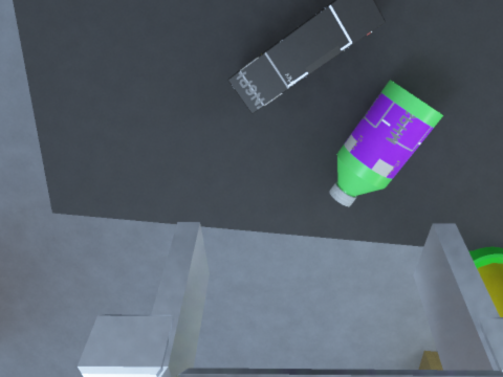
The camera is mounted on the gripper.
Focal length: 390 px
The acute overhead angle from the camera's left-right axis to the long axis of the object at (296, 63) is 36°.
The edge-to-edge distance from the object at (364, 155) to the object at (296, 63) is 5.6cm.
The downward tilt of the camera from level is 65°.
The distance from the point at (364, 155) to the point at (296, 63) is 11.9cm.
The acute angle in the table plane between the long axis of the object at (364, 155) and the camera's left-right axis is 60°.
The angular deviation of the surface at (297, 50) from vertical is 90°.
